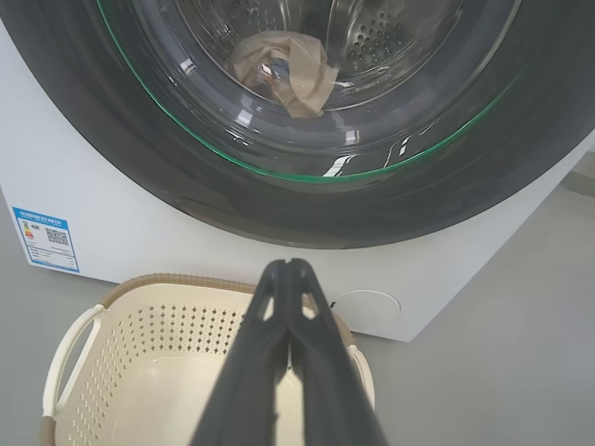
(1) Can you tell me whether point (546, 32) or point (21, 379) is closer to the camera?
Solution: point (546, 32)
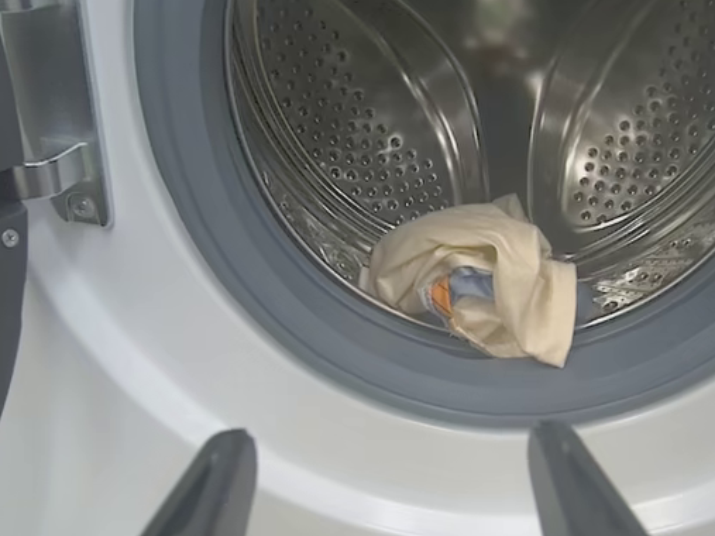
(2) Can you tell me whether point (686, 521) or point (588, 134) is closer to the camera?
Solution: point (686, 521)
